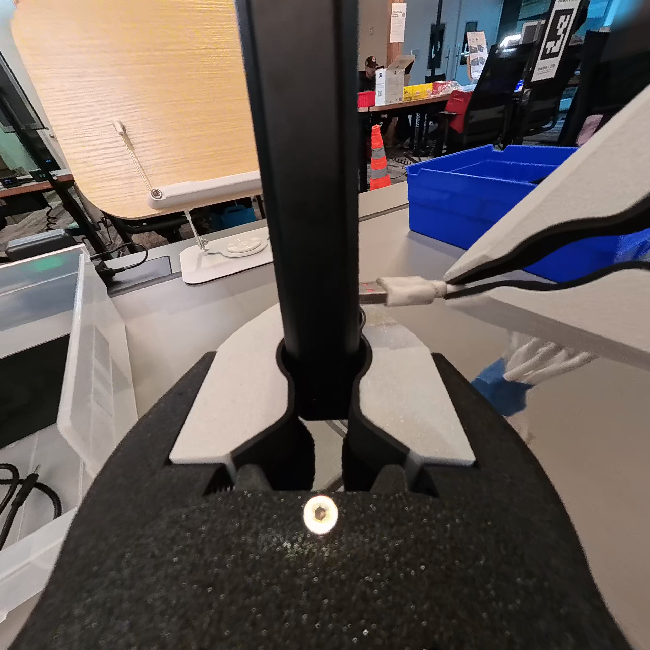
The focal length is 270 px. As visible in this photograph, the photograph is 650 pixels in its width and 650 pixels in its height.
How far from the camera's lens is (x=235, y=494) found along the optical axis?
52 mm

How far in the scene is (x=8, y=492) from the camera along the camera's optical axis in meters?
0.192

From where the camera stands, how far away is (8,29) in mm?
3592

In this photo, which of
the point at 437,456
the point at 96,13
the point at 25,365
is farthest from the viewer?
the point at 96,13

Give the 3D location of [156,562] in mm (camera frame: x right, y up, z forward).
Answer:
(-27, -38, 43)

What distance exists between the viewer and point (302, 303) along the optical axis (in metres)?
0.078

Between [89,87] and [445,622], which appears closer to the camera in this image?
[445,622]

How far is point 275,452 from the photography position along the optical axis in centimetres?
7.1

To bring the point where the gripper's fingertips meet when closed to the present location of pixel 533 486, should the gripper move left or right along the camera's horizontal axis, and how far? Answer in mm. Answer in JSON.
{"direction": "right", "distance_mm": 45}

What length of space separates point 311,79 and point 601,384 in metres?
0.291

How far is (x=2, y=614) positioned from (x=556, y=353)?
0.262 meters

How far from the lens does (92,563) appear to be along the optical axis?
46 mm

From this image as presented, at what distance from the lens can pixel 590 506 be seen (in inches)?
6.18

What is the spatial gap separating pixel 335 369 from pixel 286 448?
1.09 inches

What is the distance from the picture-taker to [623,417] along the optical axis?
0.194m

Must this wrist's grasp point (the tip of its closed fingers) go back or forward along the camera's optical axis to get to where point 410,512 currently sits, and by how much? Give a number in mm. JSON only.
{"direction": "back", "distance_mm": 94}

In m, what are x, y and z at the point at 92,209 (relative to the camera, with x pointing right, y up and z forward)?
(-1.941, 0.968, 2.278)

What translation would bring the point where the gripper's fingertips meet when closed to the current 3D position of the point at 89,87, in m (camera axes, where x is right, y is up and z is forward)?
(-0.262, 0.255, 0.162)

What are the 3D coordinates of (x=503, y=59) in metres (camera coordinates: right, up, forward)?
(1.328, 1.978, 2.028)

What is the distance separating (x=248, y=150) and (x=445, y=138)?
288.1cm

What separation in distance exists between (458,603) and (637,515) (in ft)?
0.661

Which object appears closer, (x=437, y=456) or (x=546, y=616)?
(x=546, y=616)

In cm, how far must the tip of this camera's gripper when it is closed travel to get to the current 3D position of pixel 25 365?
24.0

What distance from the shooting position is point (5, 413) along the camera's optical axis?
0.707ft

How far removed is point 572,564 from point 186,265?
0.528 metres

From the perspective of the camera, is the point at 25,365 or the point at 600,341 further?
the point at 25,365

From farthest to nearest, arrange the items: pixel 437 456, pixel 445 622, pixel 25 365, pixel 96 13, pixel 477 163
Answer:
pixel 477 163, pixel 96 13, pixel 25 365, pixel 437 456, pixel 445 622
